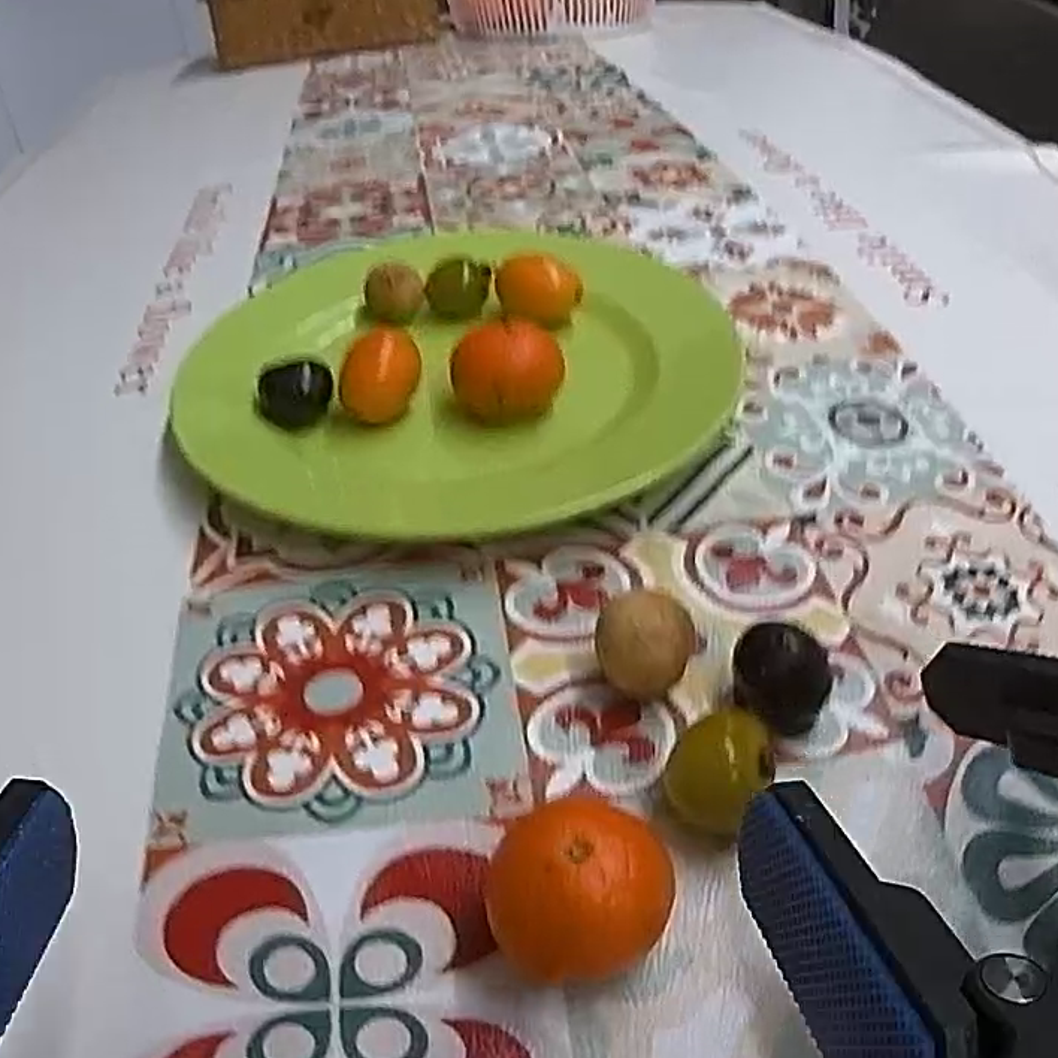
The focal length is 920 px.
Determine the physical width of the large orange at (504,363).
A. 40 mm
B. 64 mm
A
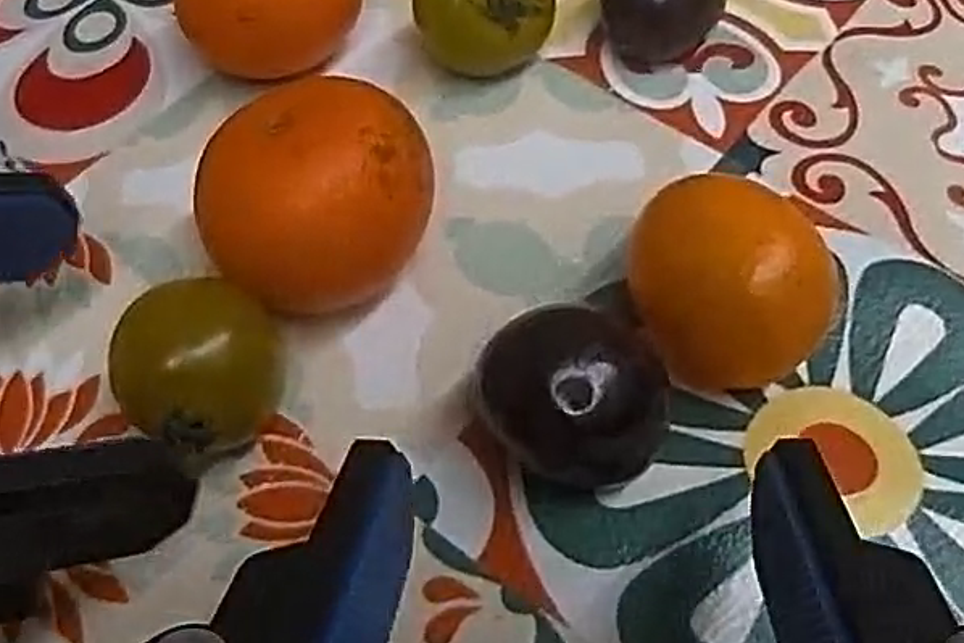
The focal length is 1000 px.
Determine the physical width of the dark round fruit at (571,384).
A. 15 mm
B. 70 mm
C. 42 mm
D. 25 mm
D
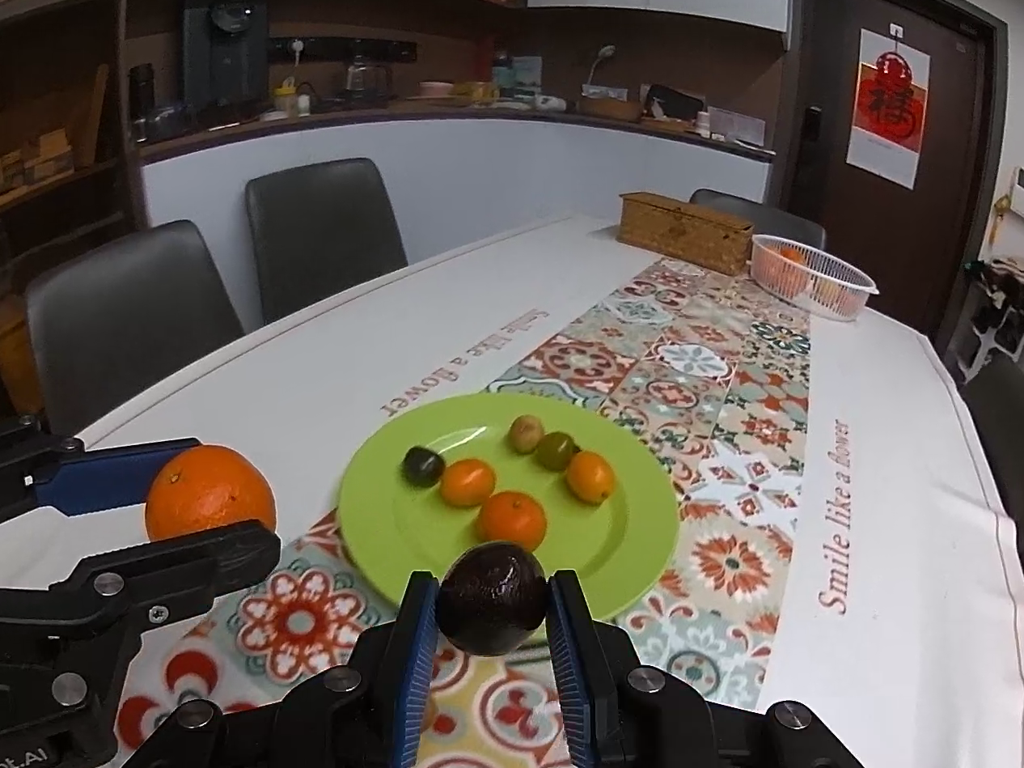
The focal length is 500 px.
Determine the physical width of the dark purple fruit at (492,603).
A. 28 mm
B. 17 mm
A
